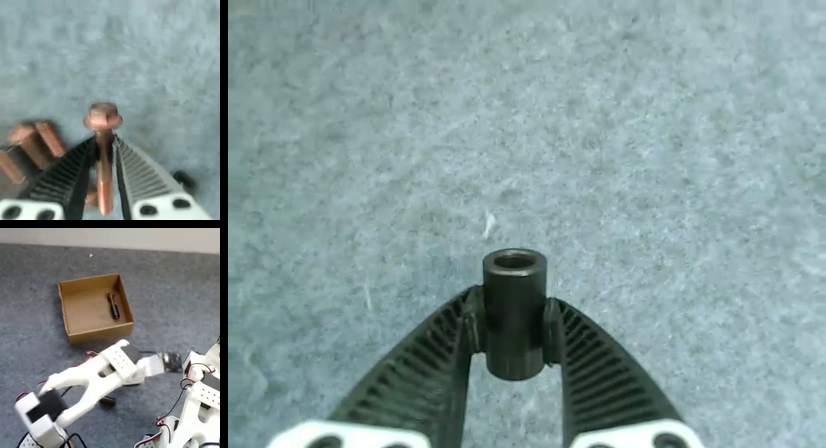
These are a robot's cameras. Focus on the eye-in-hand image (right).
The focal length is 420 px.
Query: Give me the width of the sleeve at (515, 280), please.
Result: 1.6 cm
Query: Can you estimate how long the sleeve at (515, 280) is?
(A) 7.1 cm
(B) 3.8 cm
Result: (B) 3.8 cm
Query: The sleeve at (515, 280) — depth?
(A) 40.3 cm
(B) 75.8 cm
(C) 11.4 cm
(D) 21.4 cm
Result: (C) 11.4 cm
